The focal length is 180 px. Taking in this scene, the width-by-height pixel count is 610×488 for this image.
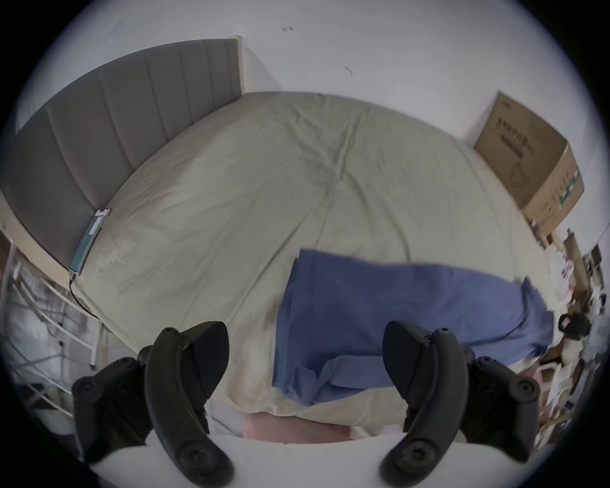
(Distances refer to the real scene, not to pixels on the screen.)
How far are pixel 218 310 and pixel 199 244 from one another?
0.310ft

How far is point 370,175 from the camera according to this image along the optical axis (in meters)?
0.318

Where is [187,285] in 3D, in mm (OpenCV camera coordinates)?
(-138, 47, 181)

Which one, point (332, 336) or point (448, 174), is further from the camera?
point (448, 174)

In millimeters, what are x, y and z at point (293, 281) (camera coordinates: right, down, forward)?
(-13, 39, 192)

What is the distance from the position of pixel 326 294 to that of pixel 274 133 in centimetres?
40.5

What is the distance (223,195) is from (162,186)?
6.44 inches

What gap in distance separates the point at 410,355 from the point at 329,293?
0.396 ft

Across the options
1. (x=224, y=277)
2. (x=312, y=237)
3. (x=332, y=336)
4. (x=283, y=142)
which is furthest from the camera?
(x=283, y=142)

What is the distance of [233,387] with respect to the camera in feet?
0.427

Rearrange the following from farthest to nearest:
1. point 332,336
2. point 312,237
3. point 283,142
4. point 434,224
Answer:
1. point 283,142
2. point 434,224
3. point 312,237
4. point 332,336

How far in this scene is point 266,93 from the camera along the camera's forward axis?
0.715 meters

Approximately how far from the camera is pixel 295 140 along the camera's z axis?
373 mm

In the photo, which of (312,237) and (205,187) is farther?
(205,187)

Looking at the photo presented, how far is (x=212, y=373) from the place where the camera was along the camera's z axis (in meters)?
0.068

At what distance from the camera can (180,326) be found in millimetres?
154

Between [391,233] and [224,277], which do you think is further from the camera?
[391,233]

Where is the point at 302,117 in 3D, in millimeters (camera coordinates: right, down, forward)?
(-8, -399, 473)

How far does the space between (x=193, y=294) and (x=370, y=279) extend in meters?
0.204

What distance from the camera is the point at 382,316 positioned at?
0.175m

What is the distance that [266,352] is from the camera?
5.99 inches

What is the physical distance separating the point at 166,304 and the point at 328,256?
203 millimetres

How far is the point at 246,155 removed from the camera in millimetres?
332
